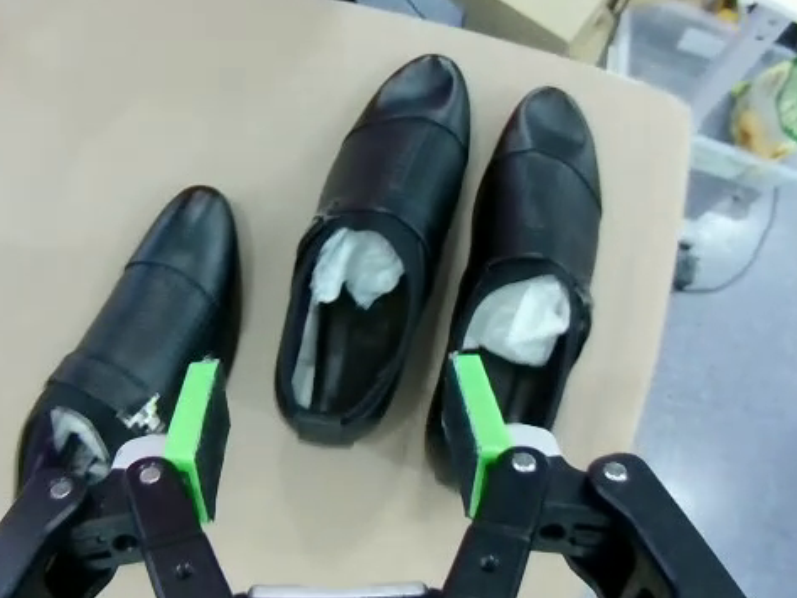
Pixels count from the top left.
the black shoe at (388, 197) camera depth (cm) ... 34.1
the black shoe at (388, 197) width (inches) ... 2.8
